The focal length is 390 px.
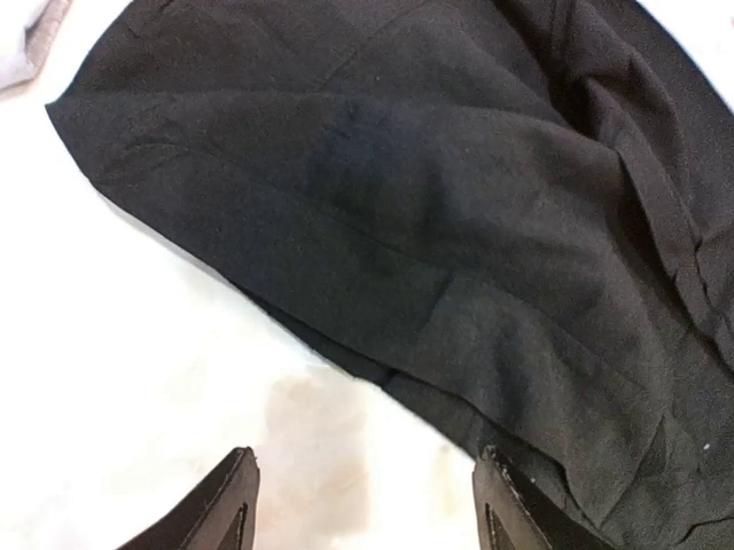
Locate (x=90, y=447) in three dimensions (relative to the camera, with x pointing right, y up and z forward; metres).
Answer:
(-0.104, -0.068, 0.112)

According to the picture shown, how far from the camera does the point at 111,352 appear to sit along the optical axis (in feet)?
0.402

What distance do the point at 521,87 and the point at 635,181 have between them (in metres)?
0.073

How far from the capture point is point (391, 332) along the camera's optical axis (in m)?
0.126

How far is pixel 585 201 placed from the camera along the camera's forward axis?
0.455 feet

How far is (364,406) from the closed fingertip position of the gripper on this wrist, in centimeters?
3.6

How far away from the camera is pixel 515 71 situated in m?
0.169

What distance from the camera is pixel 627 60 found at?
13.4 cm

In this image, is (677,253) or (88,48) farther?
(88,48)

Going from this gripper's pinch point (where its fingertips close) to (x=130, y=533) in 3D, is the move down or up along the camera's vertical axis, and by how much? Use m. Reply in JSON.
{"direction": "down", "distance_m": 0.048}

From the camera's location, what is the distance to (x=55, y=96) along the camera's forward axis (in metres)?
0.145

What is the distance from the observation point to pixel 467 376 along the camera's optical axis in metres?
0.125

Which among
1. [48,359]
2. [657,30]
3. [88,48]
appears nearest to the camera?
[48,359]

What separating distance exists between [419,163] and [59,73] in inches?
7.80

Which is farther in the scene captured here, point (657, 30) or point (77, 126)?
point (657, 30)

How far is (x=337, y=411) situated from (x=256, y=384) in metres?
0.029

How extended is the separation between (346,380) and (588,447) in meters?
0.095

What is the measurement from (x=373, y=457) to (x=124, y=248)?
4.78 inches

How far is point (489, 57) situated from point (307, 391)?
17.1cm

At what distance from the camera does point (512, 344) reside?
0.425 feet

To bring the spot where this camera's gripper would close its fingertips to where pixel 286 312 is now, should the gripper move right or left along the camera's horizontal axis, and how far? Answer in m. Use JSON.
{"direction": "left", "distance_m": 0.026}

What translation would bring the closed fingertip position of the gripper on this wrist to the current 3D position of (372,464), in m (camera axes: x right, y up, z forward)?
(0.002, -0.015, 0.031)

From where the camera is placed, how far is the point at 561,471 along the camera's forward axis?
0.390ft

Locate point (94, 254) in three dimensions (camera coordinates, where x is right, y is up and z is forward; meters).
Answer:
(-0.107, 0.006, 0.130)

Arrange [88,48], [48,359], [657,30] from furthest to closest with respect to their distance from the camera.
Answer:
[657,30] > [88,48] > [48,359]

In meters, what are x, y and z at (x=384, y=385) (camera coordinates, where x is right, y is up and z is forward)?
(0.007, -0.040, 0.129)
